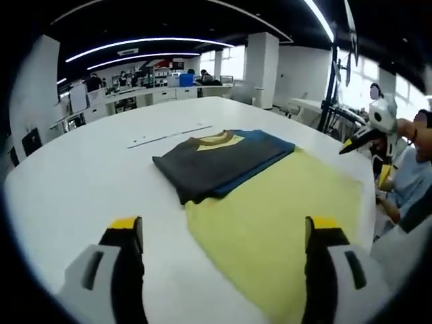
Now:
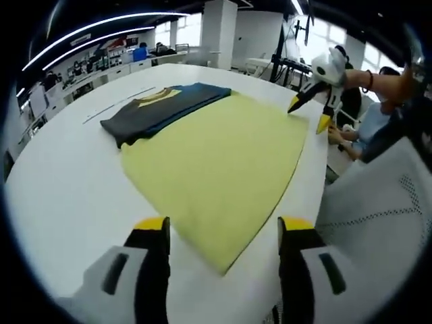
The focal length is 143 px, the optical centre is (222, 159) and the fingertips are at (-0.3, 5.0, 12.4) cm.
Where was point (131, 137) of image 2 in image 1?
[200, 195]
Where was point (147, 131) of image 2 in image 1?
[217, 190]
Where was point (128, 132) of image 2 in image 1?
[195, 187]
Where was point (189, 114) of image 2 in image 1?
[258, 173]
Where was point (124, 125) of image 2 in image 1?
[185, 173]
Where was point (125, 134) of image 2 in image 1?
[192, 189]
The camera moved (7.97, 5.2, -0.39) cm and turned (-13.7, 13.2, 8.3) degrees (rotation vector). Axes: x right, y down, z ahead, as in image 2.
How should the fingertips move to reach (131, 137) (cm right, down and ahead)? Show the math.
In image 1: (200, 195)
Lens distortion: too large to triangulate
Estimated depth ≈ 21.7 cm
Right of the camera ≈ -16.3 cm
Down from the camera ≈ -4.0 cm
Offset = (right, down, depth) − fingertips = (-16.3, -4.0, 21.7) − (-0.3, 5.0, 12.4) = (-16.0, -9.0, 9.3) cm
Is that point where the fingertips would close? no
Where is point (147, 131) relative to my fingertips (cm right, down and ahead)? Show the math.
In image 1: (217, 190)
Lens distortion: too large to triangulate
Estimated depth ≈ 23.0 cm
Right of the camera ≈ -13.6 cm
Down from the camera ≈ -5.2 cm
Offset = (right, down, depth) − fingertips = (-13.6, -5.2, 23.0) − (-0.3, 5.0, 12.4) = (-13.3, -10.2, 10.6) cm
Is that point where the fingertips would close? no
